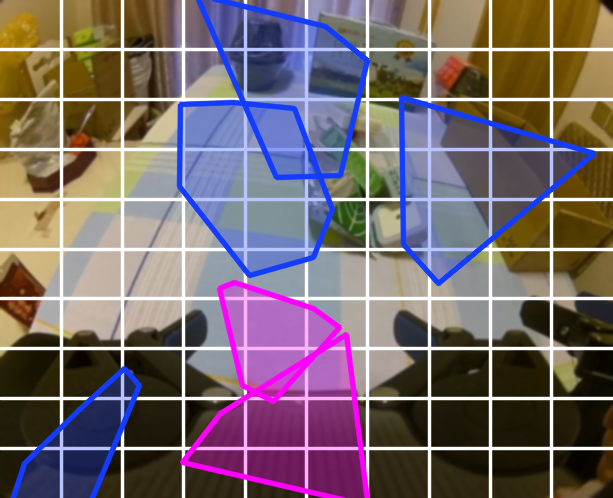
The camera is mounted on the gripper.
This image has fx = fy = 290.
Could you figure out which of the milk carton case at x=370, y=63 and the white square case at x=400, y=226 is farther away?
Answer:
the milk carton case
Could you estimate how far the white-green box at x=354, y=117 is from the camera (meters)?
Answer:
~0.428 m
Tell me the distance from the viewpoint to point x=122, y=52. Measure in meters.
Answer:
~0.879 m
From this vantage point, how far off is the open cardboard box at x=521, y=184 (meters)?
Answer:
~0.314 m
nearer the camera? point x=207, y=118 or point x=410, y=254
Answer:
point x=410, y=254
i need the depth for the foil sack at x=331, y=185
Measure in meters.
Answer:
~0.346 m
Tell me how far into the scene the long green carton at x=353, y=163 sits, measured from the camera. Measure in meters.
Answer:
~0.363 m
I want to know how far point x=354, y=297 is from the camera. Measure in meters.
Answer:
~0.293 m
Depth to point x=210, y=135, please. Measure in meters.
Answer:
~0.456 m
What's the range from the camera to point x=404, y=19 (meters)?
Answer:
~1.045 m
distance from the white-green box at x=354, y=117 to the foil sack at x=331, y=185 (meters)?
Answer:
~0.165 m
